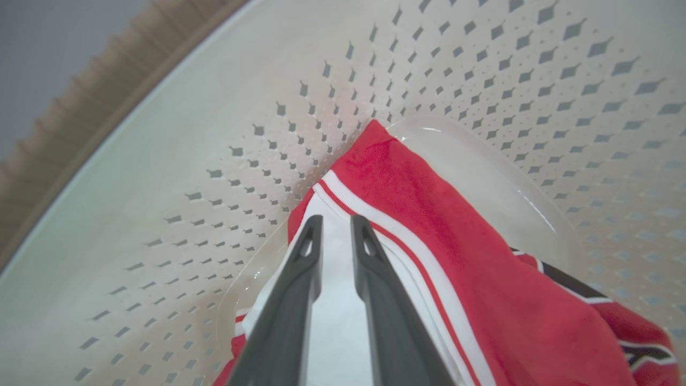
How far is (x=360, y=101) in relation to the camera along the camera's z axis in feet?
0.520

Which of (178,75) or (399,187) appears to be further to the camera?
(399,187)

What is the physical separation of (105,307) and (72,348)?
0.020 m

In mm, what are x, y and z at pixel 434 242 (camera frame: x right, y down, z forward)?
(47, 19, 133)

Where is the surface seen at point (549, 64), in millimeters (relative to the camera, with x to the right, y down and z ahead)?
(98, -67, 118)

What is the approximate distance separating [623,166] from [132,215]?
0.228 metres

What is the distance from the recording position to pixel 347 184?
0.511 feet

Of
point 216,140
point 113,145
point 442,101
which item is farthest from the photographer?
point 442,101

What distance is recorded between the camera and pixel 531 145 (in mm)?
159

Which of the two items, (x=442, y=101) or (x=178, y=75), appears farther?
(x=442, y=101)

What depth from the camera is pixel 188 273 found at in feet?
0.501

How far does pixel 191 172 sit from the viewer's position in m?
0.105

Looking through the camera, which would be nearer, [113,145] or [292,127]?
[113,145]

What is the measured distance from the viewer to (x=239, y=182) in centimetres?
13.4

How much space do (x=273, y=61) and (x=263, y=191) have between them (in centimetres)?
8.0

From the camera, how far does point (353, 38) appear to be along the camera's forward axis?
0.372ft

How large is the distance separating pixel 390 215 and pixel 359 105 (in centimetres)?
7.2

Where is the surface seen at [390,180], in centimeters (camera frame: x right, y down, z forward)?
(2.7, -1.4, 14.9)

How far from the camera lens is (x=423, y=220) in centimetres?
13.7

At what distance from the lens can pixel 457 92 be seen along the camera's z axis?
0.167m

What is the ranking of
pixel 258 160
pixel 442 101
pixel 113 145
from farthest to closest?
pixel 442 101 → pixel 258 160 → pixel 113 145

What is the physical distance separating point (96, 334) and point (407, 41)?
20.9 centimetres

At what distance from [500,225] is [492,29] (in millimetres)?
130
